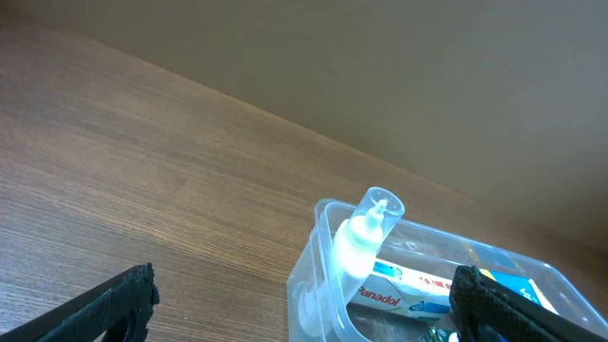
Taking depth into account, what's the distance between pixel (331, 172) and the container at (318, 275) in cm? Just the number. 30.4
What's the distance to pixel (418, 303) from the camera position in cm? Just the number. 30.7
I'm trying to figure out if pixel (116, 223) or the container at (318, 275) is closer to the camera. Which? container at (318, 275)
Is pixel (318, 139) at a shallower depth than the bottle at (356, 237)? (Y/N) N
